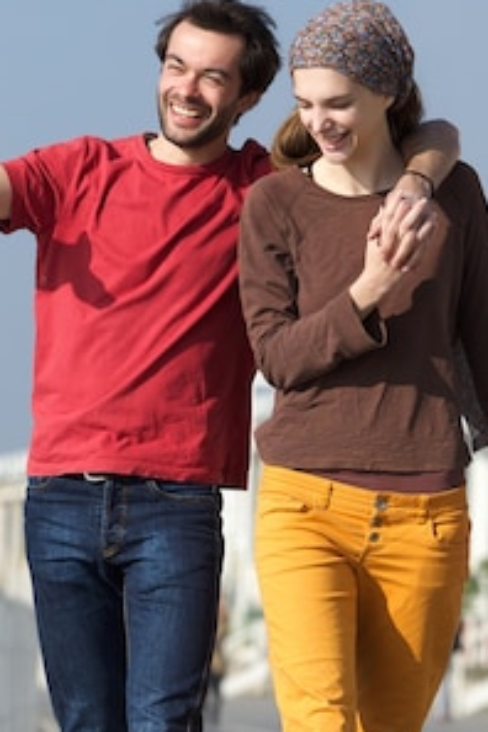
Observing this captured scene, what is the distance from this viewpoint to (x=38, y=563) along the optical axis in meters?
9.75

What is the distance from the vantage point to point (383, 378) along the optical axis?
9.43 m

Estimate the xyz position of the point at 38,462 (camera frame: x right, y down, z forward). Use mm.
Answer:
(-431, 201, 9682)

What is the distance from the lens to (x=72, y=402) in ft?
31.8

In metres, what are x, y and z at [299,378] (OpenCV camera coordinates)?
(0.11, 0.02, 9.27)

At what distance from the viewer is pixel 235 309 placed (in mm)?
9832

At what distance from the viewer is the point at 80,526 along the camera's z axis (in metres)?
9.67

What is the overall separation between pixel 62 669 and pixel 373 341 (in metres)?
1.11

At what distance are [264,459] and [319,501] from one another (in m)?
0.22

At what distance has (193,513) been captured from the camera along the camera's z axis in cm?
963

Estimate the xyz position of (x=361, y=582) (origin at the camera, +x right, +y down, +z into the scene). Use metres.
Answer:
(0.24, 0.45, 9.50)

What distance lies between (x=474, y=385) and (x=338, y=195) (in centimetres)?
58

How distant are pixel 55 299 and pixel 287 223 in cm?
67

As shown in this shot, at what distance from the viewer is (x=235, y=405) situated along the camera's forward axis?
979 cm

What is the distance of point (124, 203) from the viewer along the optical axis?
385 inches

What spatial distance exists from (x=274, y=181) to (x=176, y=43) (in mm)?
496

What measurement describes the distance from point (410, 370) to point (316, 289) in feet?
0.88

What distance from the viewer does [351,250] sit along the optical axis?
942 cm
